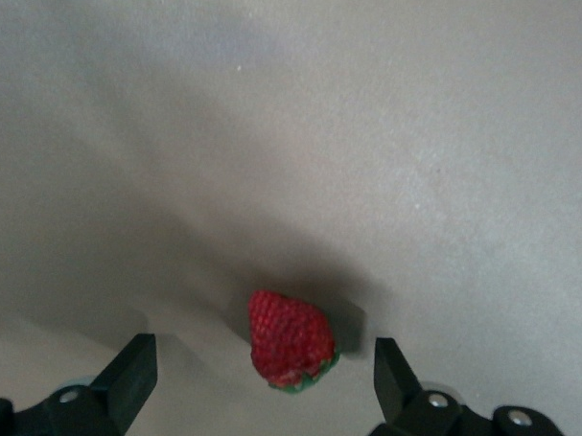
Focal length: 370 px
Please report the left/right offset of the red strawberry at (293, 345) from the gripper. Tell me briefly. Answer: 0.5 in to the right, more or less.
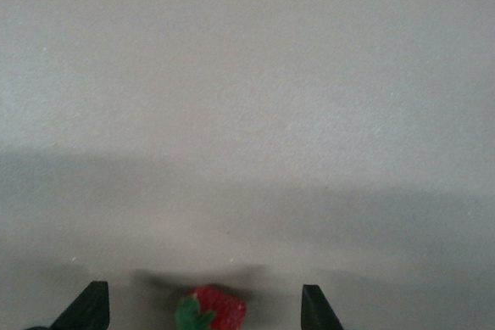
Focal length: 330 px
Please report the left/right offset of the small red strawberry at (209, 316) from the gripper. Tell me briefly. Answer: 0.1 in to the right, more or less.
